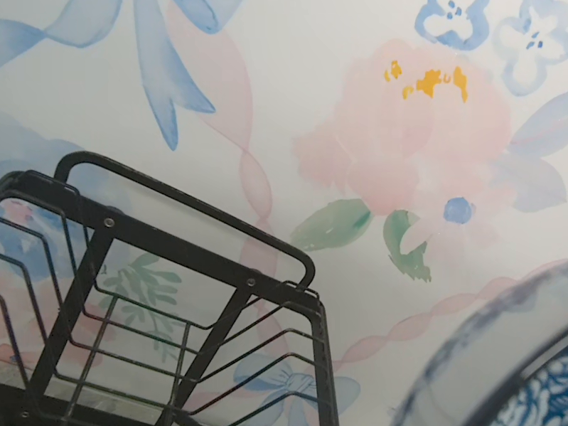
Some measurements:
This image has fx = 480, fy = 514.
Q: Let me know the depth of the point at <123, 272>. Report lengths in centimetres. No need to be exact. Tell me briefly.
A: Looks like 47 cm.
Q: Give me the depth of the point at <549, 23>. Report lengths in centimetres. No need to be exact. Tell me briefly.
A: Depth: 36 cm.
Q: Determine whether the point at <379, 284> is located at a distance greater than 30 cm from the camera. (Y/N)
A: Y.
